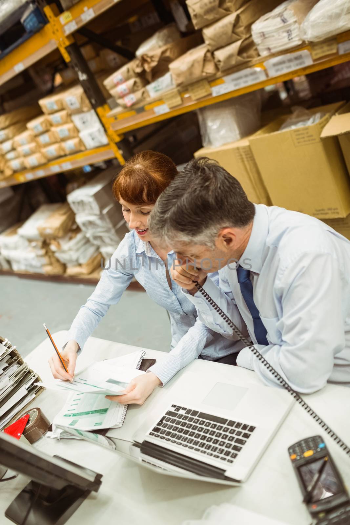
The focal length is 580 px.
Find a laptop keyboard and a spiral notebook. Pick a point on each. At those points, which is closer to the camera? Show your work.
Laptop keyboard: pixel (203, 433), depth ≈ 132.5 cm
Spiral notebook: pixel (95, 404), depth ≈ 150.8 cm
Compare the depths: 132.5 < 150.8
Closer to the camera: laptop keyboard
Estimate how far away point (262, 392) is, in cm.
137.1
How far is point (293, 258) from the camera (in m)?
1.301
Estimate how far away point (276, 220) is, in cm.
139.5
